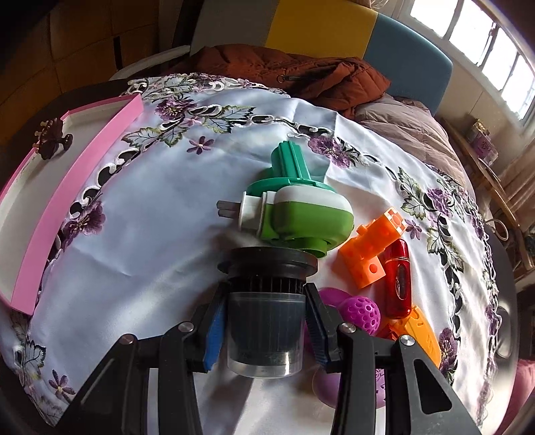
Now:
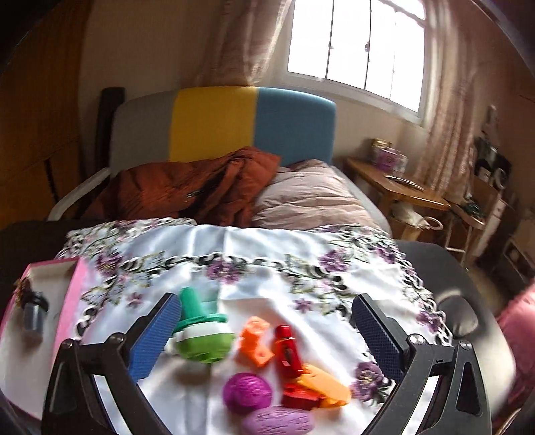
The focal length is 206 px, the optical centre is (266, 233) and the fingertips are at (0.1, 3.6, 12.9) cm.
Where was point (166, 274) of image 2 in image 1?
[254, 127]
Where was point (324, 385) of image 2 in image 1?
[426, 341]
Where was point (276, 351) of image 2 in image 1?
[389, 272]
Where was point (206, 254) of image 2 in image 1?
[310, 125]
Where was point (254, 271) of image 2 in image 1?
[367, 164]
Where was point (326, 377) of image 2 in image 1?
[428, 331]
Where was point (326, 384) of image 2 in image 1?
[428, 341]
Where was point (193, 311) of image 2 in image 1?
[296, 170]
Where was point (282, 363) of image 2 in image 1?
[393, 291]
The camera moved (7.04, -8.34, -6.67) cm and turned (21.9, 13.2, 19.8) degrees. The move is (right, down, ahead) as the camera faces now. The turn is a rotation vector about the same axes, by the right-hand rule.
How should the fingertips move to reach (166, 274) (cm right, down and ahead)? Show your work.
In image 1: (254, 127)
Lens distortion: too large to triangulate
Estimated depth ≈ 30.5 cm
Right of the camera ≈ -16.5 cm
Down from the camera ≈ 6.6 cm
From the fingertips = (right, down, depth) - fingertips = (-16.5, 6.6, 30.5) - (0.1, 3.6, 12.9) = (-16.6, 3.0, 17.6) cm
Would closing now pinch that exact spot? no
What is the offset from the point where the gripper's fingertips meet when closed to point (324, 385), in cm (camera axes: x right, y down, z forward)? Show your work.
In image 1: (426, 341)
Lens distortion: too large to triangulate
Estimated depth ≈ 17.5 cm
Right of the camera ≈ 6.5 cm
Down from the camera ≈ 16.8 cm
From the fingertips = (right, down, depth) - fingertips = (6.5, 16.8, 17.5) - (0.1, 3.6, 12.9) = (6.4, 13.2, 4.6) cm
Would closing now pinch that exact spot? no
